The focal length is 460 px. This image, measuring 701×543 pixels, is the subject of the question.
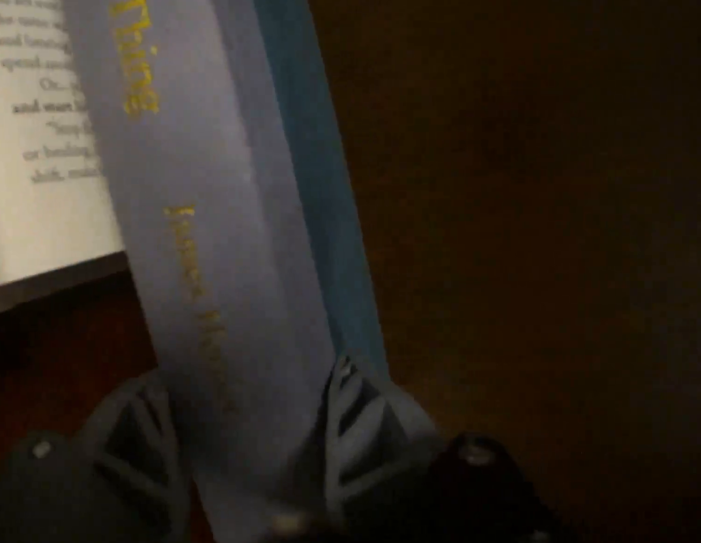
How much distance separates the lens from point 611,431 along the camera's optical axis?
222 millimetres

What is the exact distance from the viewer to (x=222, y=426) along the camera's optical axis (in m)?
0.096

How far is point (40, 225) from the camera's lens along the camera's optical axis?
0.079 metres

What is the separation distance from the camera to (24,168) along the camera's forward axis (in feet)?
0.254

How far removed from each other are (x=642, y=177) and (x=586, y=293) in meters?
0.055

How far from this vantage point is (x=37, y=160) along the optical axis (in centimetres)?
8.0

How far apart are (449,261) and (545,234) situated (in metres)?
0.044

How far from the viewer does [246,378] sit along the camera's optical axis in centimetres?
9.3

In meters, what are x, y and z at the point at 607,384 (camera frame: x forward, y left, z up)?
(0.218, -0.121, -0.053)

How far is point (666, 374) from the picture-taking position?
0.208 meters

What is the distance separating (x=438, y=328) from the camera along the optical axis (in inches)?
9.40

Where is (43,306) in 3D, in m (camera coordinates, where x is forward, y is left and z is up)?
(0.113, 0.086, -0.011)

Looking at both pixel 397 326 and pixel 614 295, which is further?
pixel 397 326

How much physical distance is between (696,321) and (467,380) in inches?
4.22

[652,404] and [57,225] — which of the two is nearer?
[57,225]

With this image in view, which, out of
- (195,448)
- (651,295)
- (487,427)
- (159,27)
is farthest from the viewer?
(487,427)

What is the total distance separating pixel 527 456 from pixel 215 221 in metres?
0.222

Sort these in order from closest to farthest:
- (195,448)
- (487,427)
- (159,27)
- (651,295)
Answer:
(159,27)
(195,448)
(651,295)
(487,427)

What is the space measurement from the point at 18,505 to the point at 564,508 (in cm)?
26.1

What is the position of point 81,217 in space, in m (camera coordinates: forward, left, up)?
(0.086, 0.056, 0.011)

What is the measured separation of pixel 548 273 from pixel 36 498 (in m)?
0.210

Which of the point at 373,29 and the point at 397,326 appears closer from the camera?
the point at 373,29

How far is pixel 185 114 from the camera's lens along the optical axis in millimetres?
78
